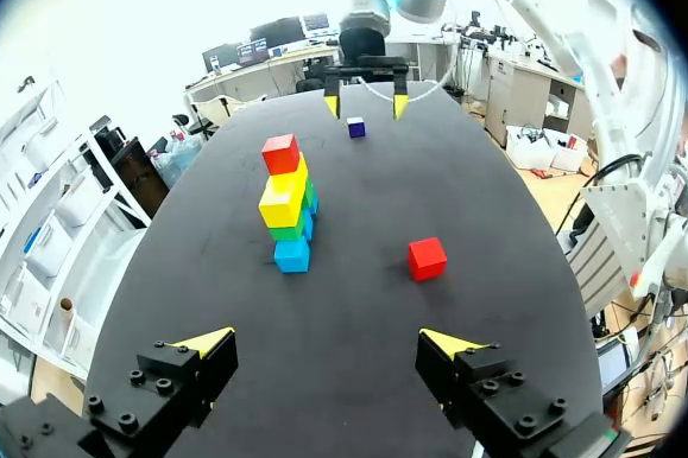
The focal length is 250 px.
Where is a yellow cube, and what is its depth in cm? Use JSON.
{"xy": [281, 203], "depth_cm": 22.1}
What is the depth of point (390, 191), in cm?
33.7
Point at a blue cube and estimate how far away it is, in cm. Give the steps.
Location: (291, 253)
Edge pixels: (292, 241), (292, 272)
Size in pixels = 272 - 241 = 31 px
Physical size ≈ 3.4 cm
Depth = focal length × physical size / size in pixels = 250 × 3.4 / 31 = 27.4 cm
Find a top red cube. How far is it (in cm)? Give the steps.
Location: (281, 152)
Edge pixels: (264, 158), (298, 151)
Size in pixels = √((298 - 264)² + (158 - 151)²) = 35 px
Physical size ≈ 3.4 cm
Depth = focal length × physical size / size in pixels = 250 × 3.4 / 35 = 24.3 cm
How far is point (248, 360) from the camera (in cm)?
22.1
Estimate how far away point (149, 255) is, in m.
0.35
